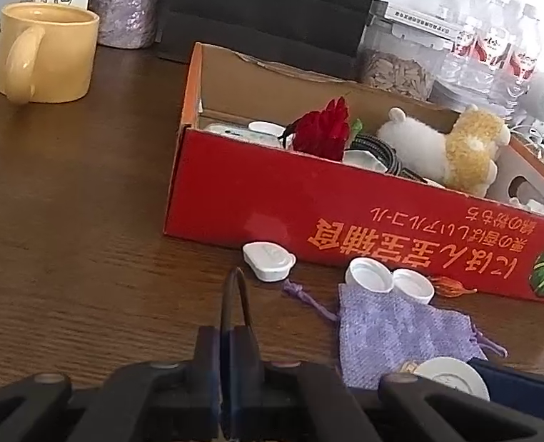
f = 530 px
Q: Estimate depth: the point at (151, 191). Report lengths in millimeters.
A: approx. 358 mm
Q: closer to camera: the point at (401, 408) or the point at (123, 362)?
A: the point at (401, 408)
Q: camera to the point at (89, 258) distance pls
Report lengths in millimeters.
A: approx. 277 mm
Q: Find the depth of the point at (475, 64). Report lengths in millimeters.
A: approx. 755 mm
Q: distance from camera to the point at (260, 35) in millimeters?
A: approx. 661 mm
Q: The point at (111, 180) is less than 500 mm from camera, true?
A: yes
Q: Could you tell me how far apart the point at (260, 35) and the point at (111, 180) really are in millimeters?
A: approx. 384 mm
